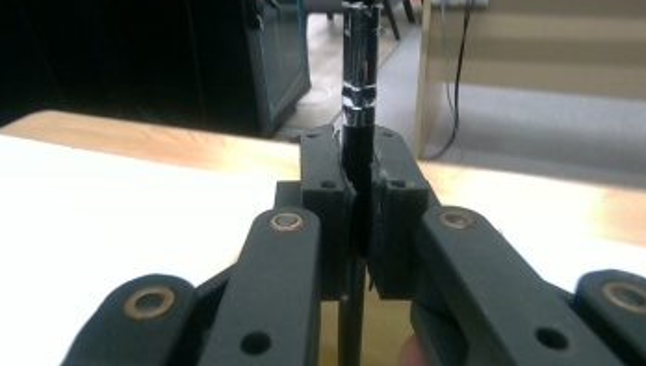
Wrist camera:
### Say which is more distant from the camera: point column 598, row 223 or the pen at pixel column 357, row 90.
Point column 598, row 223.

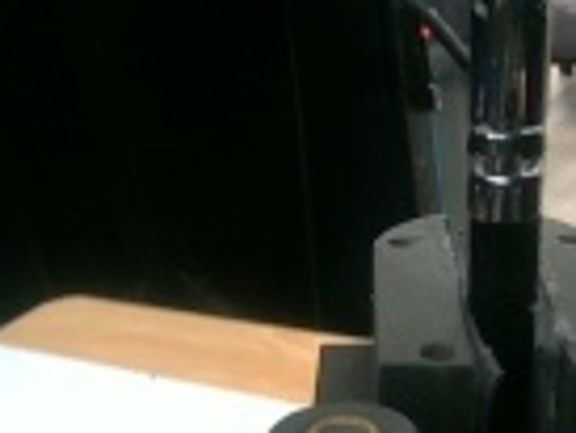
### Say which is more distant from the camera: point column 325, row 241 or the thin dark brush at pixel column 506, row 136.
Point column 325, row 241.

